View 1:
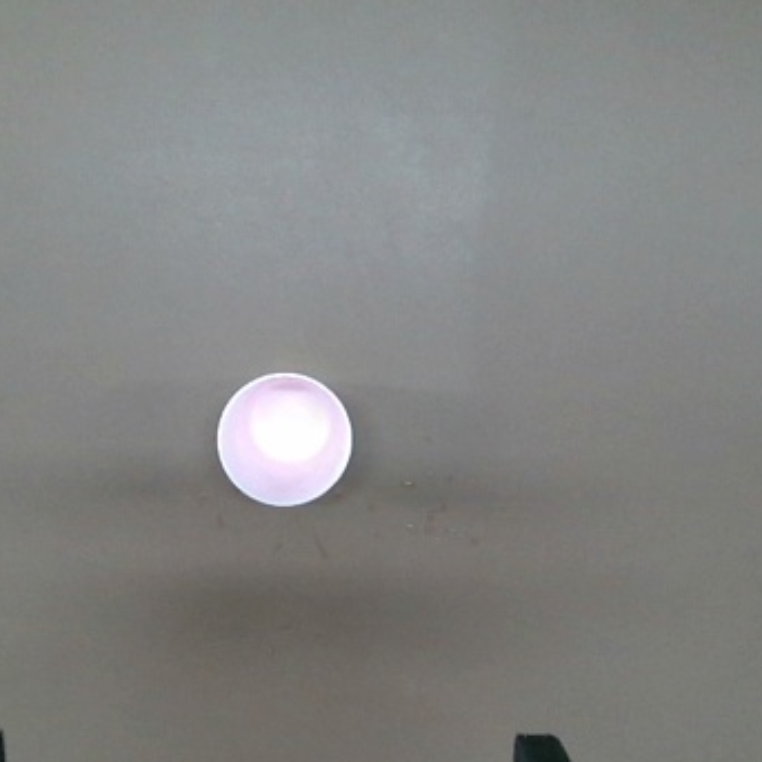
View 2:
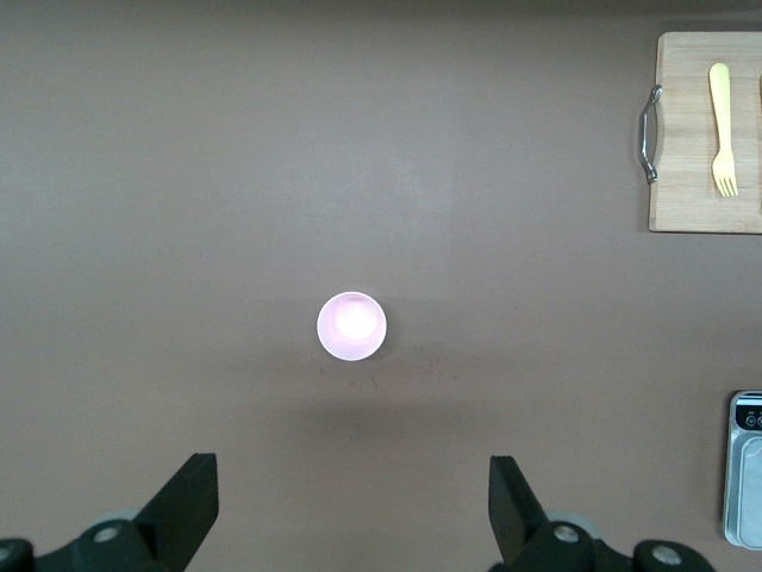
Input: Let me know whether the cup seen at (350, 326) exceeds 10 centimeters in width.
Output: Nope
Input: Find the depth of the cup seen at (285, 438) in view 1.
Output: Looks like 55.2 centimeters.
